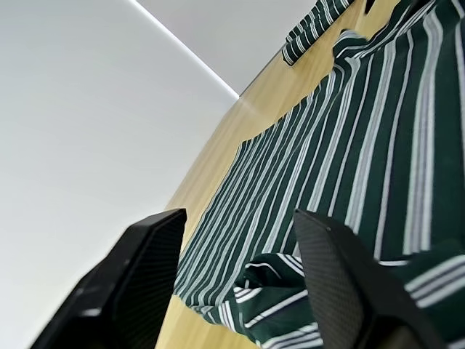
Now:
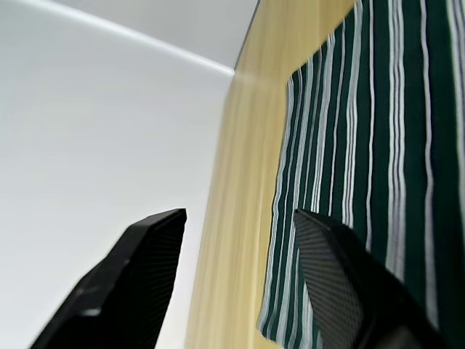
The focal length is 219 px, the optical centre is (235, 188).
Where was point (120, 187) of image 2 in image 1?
[97, 150]
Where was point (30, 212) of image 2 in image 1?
[10, 140]
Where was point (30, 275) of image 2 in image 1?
out of view
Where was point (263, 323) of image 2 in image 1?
hidden
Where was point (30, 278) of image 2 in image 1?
out of view
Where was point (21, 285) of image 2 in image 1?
out of view
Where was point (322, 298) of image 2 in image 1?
on the gripper
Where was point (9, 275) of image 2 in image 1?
out of view
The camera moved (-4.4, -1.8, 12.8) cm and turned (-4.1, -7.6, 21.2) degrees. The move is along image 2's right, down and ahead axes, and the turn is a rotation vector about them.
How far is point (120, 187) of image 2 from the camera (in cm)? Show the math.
Same point in image 1: (97, 150)
Lens distortion: small
Without the rotation = (97, 150) rotated by (4.1, 7.6, -21.2) degrees = (127, 182)
Shift in x = 127 - 120 = 7 px, too small to triangulate
Depth ≈ 58.4 cm
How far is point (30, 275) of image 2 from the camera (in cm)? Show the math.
Same point in image 1: out of view, so can't triangulate
Depth ≈ 48.8 cm
